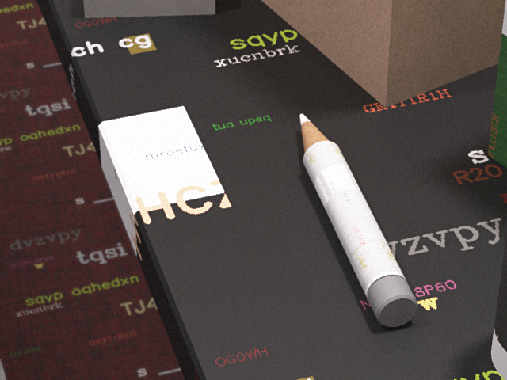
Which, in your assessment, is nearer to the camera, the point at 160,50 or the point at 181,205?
the point at 181,205

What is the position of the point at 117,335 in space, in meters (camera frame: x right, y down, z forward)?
(-0.139, 0.149, 1.613)

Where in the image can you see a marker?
(357, 229)

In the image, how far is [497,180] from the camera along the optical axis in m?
0.73

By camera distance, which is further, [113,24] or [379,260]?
[113,24]

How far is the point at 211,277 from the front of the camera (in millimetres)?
680

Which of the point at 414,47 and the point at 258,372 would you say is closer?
the point at 258,372

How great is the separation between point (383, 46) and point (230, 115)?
3.20 inches

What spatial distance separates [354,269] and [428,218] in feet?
0.18

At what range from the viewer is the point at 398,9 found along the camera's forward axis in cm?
74.0

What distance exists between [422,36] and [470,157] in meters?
0.07

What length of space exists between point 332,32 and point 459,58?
6.5cm

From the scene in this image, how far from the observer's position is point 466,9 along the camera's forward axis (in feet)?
2.52

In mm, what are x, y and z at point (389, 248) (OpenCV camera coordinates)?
(58, 25, 673)

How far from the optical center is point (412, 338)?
65.1cm

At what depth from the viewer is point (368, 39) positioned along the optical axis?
766 mm

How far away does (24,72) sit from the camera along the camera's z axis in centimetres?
197.1

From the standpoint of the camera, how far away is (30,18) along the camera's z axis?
206.4cm
